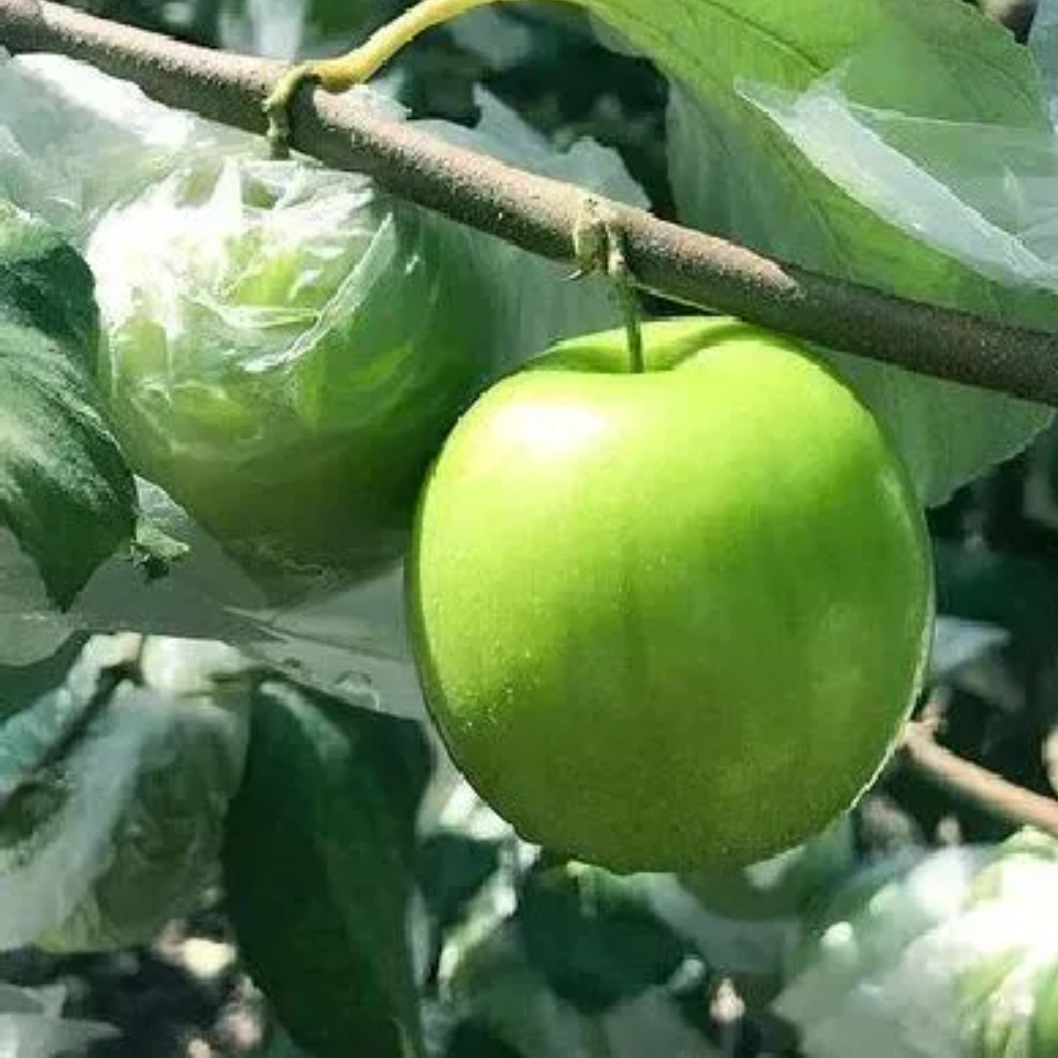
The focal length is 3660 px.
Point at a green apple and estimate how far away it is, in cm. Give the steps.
Location: (672, 598)
Edges: (655, 865), (683, 320)
Span in the image = sqrt((683 - 655)^2 + (865 - 320)^2) = 546 px
Real span: about 5.9 cm
Depth = focal length * real span / span in the image = 3660 * 5.9 / 546 = 39.5 cm
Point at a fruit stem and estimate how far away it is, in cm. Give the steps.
Location: (614, 265)
Edges: (584, 197), (644, 369)
Span in the image = sqrt((644 - 584)^2 + (369 - 197)^2) = 182 px
Real span: about 2.0 cm
Depth = focal length * real span / span in the image = 3660 * 2.0 / 182 = 40.2 cm
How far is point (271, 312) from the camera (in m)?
0.445
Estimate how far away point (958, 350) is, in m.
0.403
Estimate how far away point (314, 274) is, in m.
0.447
